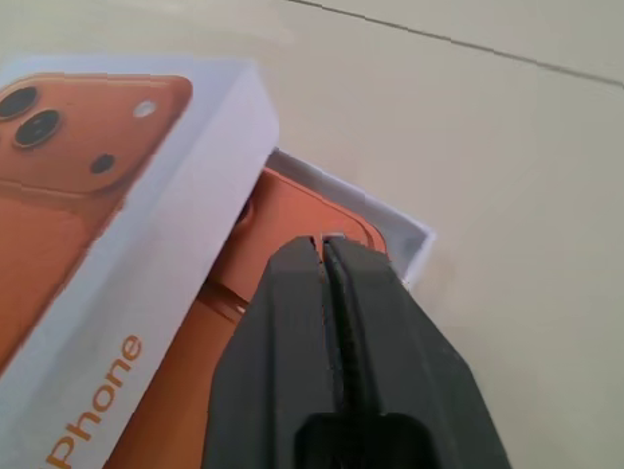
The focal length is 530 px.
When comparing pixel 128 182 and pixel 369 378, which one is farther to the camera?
pixel 128 182

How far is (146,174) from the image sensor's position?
0.386 ft

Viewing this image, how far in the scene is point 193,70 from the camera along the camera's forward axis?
140mm

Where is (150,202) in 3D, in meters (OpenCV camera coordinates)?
(-0.035, -0.007, 0.112)

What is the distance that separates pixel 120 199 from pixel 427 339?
2.99 inches

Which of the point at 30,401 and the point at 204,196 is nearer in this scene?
the point at 30,401

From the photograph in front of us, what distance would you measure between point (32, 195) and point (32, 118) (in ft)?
0.123

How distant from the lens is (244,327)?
0.233 feet

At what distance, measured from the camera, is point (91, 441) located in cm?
9.5

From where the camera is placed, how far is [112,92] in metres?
0.146

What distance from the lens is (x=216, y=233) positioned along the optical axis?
124mm

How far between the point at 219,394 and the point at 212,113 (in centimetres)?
8.1

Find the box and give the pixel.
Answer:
(419,241)

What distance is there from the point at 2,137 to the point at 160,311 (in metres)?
0.084

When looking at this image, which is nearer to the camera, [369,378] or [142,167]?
[369,378]

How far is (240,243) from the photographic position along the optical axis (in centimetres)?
14.7

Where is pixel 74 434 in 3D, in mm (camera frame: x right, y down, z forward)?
(-43, 36, 93)

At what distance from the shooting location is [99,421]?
0.319 feet
